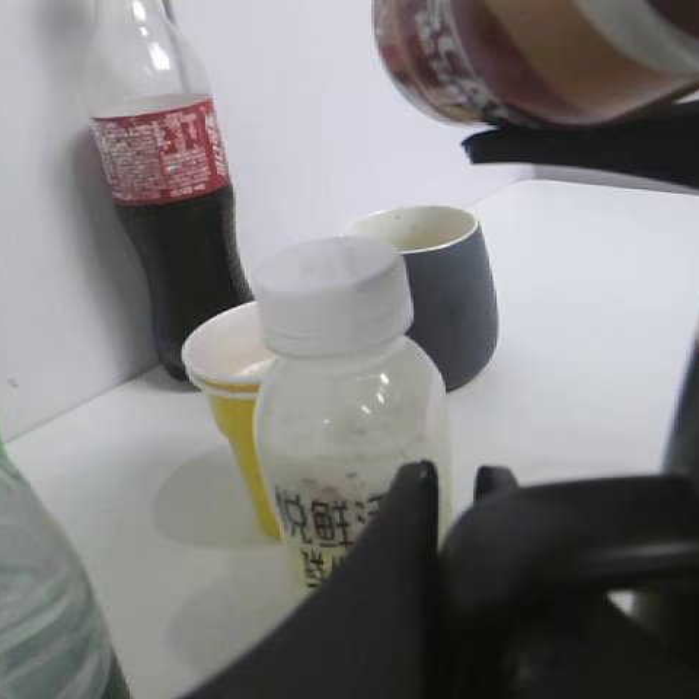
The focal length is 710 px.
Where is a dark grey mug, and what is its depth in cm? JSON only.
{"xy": [431, 284], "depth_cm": 36.3}
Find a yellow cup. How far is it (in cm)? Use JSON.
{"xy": [242, 393], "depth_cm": 26.5}
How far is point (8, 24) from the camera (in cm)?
34.8
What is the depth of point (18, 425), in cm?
38.8
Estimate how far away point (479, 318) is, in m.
0.39
